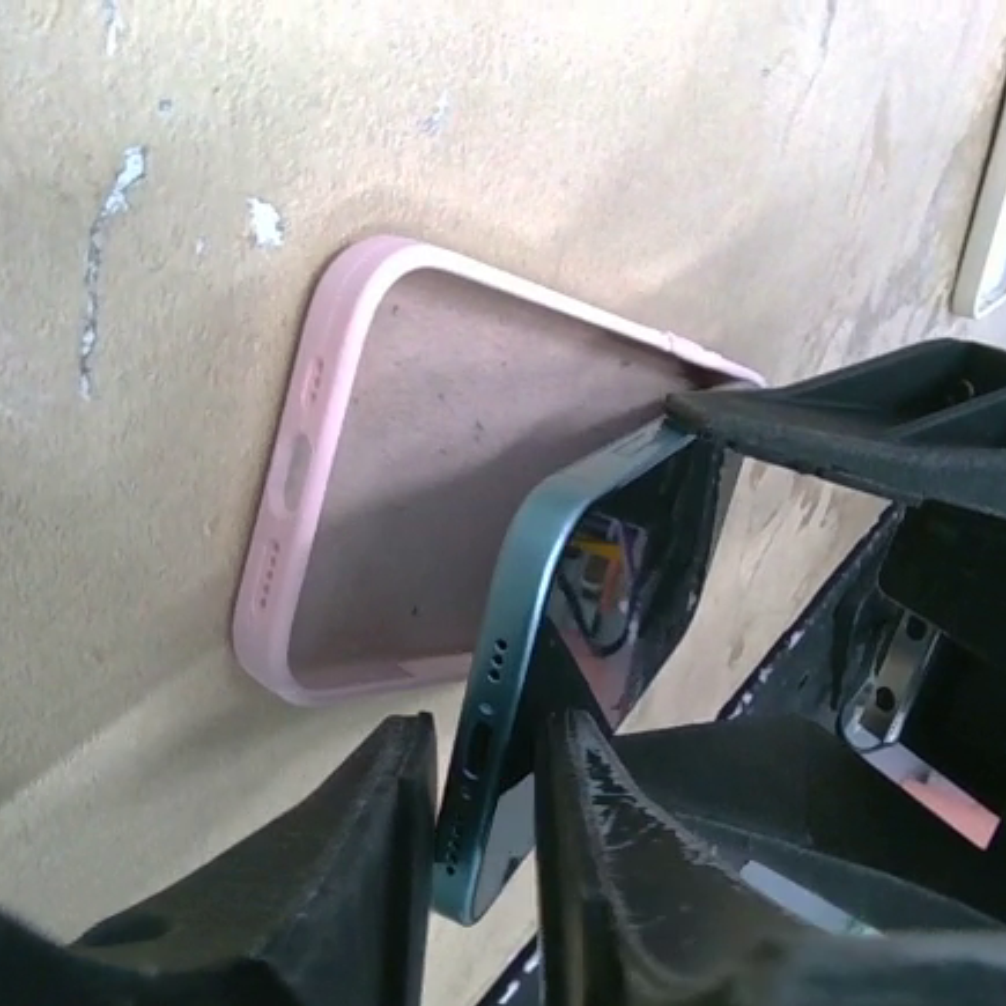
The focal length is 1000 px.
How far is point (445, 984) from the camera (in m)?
0.264
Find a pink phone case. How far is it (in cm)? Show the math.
Position in the image: (468, 380)
Edges: (406, 687), (554, 294)
Size in pixels = sqrt((554 - 406)**2 + (687 - 294)**2) = 420 px
Actual size ~ 8.0 cm
Distance = focal length * actual size / size in pixels = 1000 * 8.0 / 420 = 19.0 cm
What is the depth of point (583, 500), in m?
0.130
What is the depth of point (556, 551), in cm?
12.6
